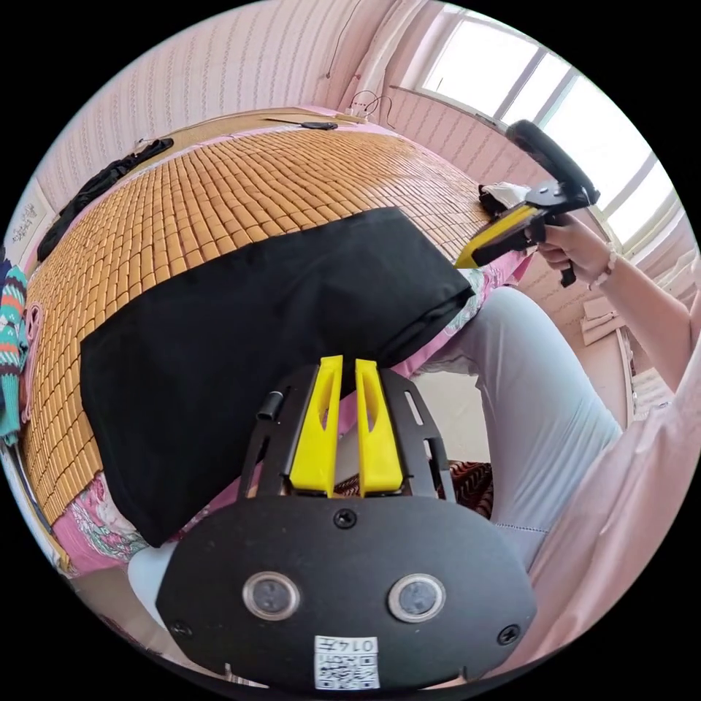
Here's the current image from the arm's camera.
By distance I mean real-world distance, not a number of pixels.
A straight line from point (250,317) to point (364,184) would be 0.385m long.
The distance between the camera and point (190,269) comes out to 0.194m.
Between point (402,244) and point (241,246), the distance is 0.230m.
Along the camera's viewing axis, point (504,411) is 0.229m out.
